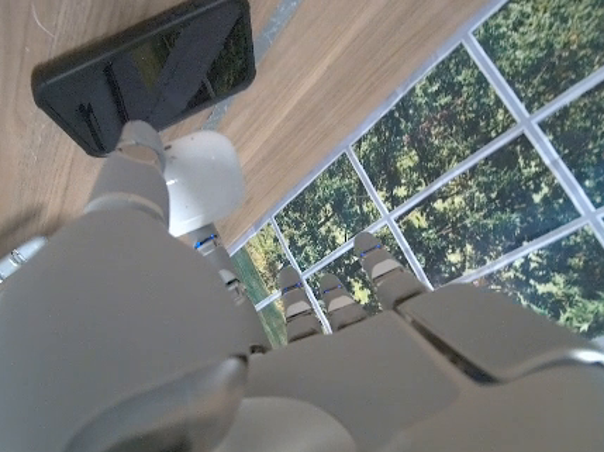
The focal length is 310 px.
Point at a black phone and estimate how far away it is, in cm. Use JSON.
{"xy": [149, 69], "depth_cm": 24.2}
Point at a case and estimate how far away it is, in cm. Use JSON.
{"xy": [202, 175], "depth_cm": 14.8}
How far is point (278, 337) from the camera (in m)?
0.676
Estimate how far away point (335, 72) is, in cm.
36.6
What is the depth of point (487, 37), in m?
0.390
